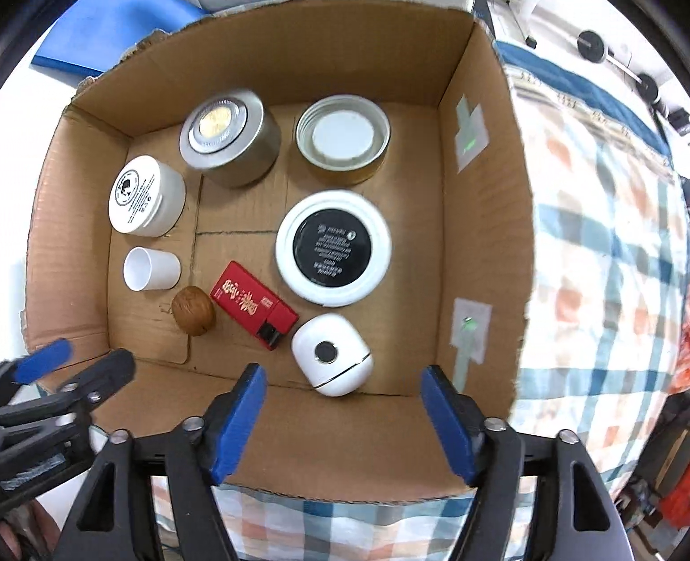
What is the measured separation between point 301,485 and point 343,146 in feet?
0.643

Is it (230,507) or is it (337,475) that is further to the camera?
(230,507)

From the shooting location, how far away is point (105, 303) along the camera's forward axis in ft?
0.682

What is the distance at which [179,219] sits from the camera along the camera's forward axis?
207mm

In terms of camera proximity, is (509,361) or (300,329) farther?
(300,329)

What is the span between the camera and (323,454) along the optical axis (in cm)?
11.8

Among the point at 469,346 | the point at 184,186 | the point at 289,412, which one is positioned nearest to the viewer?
the point at 469,346

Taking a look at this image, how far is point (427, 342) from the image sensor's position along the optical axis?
19.3 centimetres

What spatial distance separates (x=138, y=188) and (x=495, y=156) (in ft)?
0.806

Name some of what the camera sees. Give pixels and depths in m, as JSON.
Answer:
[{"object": "cardboard box", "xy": [484, 225], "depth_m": 0.130}, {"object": "white egg-shaped case", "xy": [331, 354], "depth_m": 0.172}, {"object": "red lighter box", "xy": [253, 304], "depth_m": 0.191}, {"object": "brown walnut", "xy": [193, 310], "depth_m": 0.184}]

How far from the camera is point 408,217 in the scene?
19.5cm

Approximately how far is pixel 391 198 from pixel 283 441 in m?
0.175

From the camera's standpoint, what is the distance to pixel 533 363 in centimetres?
19.0

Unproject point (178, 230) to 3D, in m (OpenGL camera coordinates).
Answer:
(-0.145, 0.046, -0.207)

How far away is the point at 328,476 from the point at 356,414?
6.3 centimetres

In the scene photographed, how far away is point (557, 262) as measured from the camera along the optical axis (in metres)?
0.190

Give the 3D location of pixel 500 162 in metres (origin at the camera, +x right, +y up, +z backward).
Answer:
(0.074, 0.058, -0.109)

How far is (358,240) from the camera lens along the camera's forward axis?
0.167 meters
